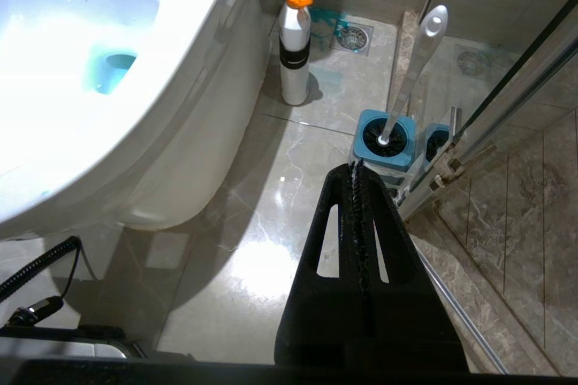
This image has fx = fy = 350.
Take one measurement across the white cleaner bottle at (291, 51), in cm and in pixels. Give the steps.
True span ≈ 5.5 cm
Endpoints: (280, 51), (309, 52)
Apparent span = √((309 − 280)² + (52 − 51)²) = 29 px
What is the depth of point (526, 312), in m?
0.653
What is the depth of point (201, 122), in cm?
56.9
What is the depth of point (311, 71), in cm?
84.8
